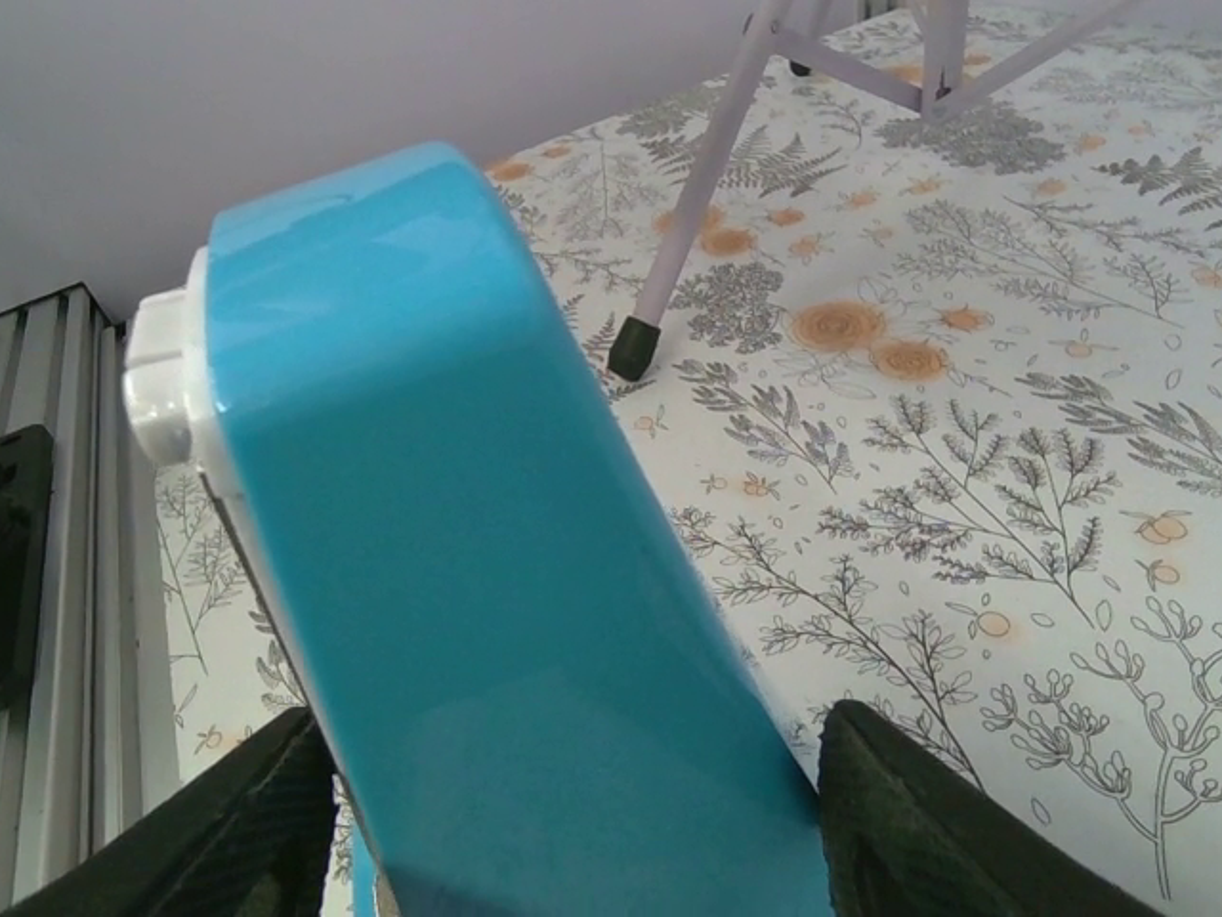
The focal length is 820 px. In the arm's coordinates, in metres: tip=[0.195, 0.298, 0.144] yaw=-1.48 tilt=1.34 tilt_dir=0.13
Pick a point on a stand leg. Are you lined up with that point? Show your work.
Stand leg: pixel (638, 333)
Going straight down, the gripper lands at: (583, 757)
Gap right in the picture ~ 0.004 m
Gap up in the picture ~ 0.269 m
Picture right, in the arm's axes = (cos(yaw), sin(yaw)) = (cos(-1.48), sin(-1.48)) = (0.091, -0.996)
Picture up, in the arm's axes = (-sin(yaw), cos(yaw)) = (0.996, 0.091)
Move = gap right * picture right + gap up * picture up = 0.004 * (0.091, -0.996) + 0.269 * (0.996, 0.091) = (0.268, 0.020) m
New position = tip + move = (0.195, 0.298) + (0.268, 0.020) = (0.463, 0.318) m
Length of the move = sqrt(0.268**2 + 0.020**2) = 0.269 m
Lined up (within 0.02 m)? 0.269 >= 0.02, so no
